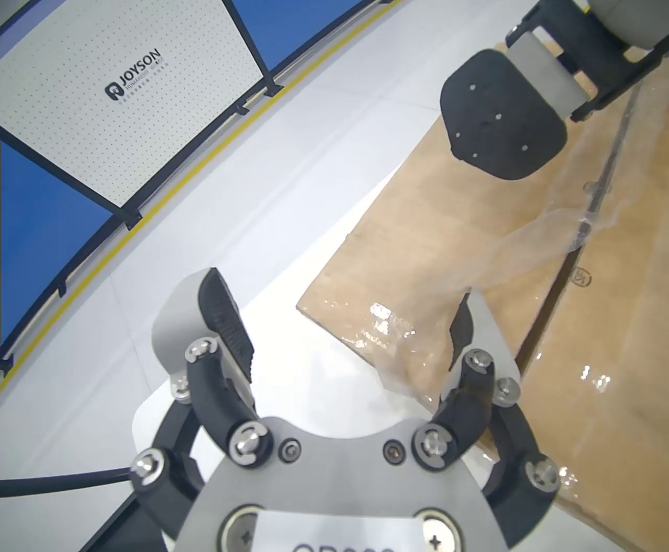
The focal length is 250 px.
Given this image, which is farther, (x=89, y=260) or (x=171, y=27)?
(x=89, y=260)

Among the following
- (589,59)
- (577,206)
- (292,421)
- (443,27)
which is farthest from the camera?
(443,27)

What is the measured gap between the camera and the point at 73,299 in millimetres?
1612

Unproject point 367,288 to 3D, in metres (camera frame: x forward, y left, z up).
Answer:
(0.150, -0.016, -0.007)

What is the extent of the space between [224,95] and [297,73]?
0.626 metres

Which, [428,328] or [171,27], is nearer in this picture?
[428,328]

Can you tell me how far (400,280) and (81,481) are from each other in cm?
64.5

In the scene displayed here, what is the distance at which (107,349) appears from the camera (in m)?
1.308

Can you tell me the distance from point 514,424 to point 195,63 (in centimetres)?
230.8

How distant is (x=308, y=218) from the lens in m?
1.242

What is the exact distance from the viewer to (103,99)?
4.366 feet

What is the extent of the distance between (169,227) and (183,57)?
1.088 meters

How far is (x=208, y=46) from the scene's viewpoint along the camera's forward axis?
5.061 feet

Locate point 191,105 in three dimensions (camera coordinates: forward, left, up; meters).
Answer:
(1.665, 1.048, 1.185)

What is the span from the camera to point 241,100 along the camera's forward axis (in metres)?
1.865

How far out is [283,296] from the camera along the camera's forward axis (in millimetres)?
370

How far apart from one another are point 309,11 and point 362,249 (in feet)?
8.668

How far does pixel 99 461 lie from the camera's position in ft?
3.359

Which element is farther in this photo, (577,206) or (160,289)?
(160,289)

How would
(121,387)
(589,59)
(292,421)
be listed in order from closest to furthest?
(589,59)
(292,421)
(121,387)

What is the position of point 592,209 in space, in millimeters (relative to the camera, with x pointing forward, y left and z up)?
(121, -131, 35)

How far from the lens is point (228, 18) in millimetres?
1525

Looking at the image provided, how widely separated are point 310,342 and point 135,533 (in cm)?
67.2
